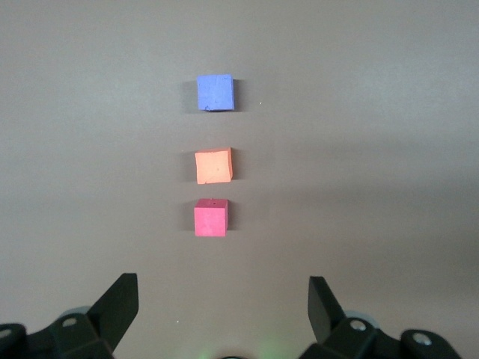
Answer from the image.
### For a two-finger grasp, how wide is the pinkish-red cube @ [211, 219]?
2.6 inches

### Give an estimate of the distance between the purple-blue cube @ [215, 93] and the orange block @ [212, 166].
5.1 inches

